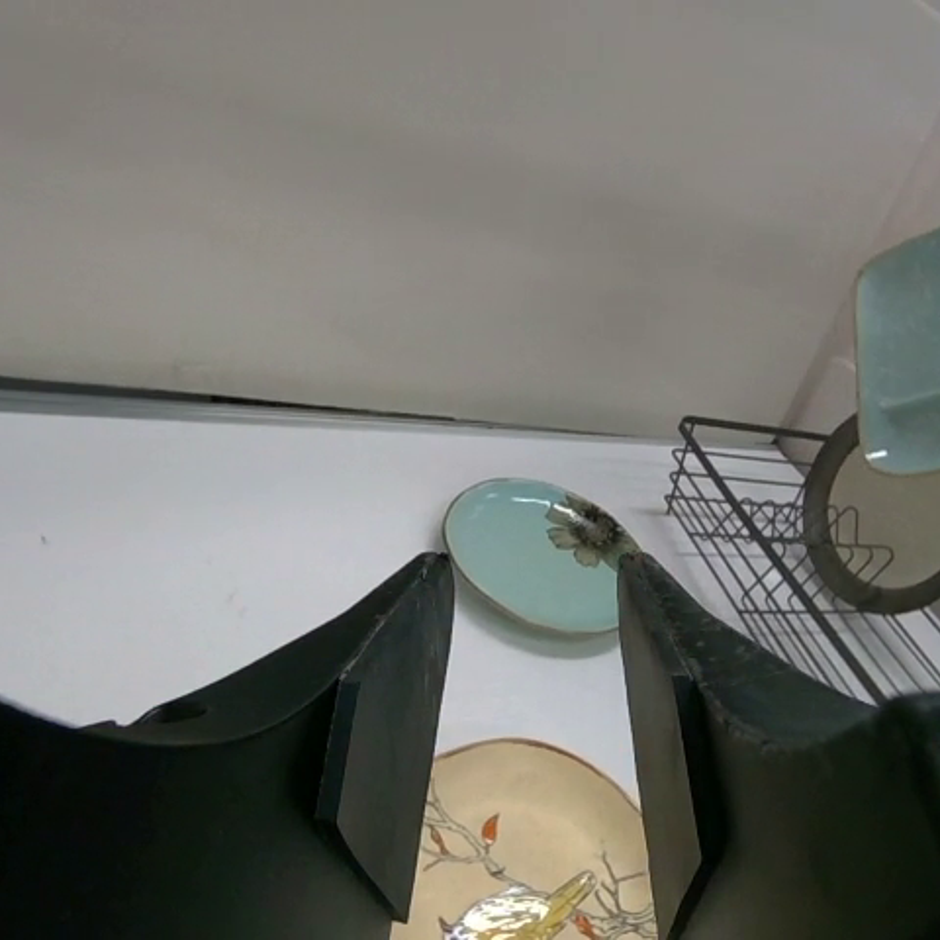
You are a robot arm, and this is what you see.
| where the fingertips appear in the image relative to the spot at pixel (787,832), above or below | above |
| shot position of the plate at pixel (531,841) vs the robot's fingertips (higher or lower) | lower |
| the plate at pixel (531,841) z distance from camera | 18.8 inches |
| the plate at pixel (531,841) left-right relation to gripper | left |
